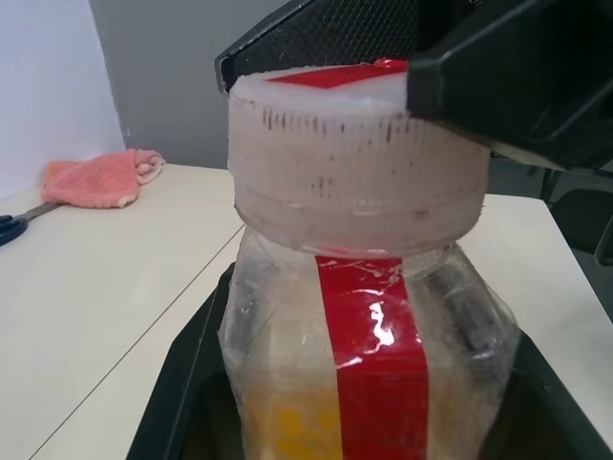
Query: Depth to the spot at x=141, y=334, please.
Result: 32.3 centimetres
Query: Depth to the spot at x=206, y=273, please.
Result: 40.1 centimetres
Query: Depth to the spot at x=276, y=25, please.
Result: 7.4 centimetres
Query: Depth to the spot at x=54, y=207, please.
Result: 55.6 centimetres
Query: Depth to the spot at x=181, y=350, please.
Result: 6.5 centimetres
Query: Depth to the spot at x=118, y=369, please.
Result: 29.0 centimetres
